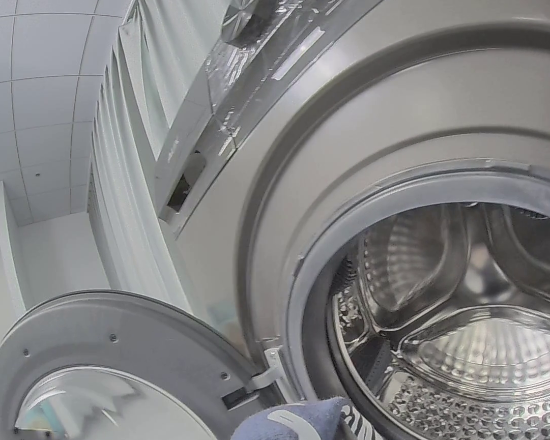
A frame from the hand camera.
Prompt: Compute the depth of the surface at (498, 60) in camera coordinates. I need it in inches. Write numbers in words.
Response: Four inches.

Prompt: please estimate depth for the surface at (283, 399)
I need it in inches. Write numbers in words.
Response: Eleven inches.

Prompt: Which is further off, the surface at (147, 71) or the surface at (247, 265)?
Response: The surface at (147, 71).

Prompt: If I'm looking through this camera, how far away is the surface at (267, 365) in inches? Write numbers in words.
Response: Eleven inches.

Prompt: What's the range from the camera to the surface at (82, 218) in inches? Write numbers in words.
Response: One hundred forty-seven inches.

